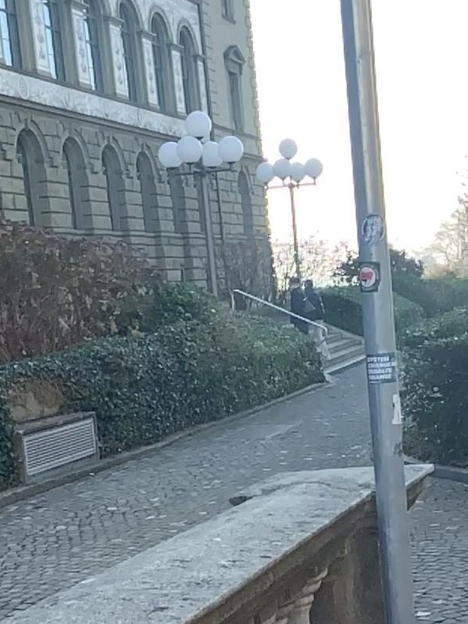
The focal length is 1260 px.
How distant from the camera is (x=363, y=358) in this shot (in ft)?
9.96

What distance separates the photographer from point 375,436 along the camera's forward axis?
3.12 meters

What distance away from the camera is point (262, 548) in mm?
2611

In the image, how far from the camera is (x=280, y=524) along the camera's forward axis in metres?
2.79
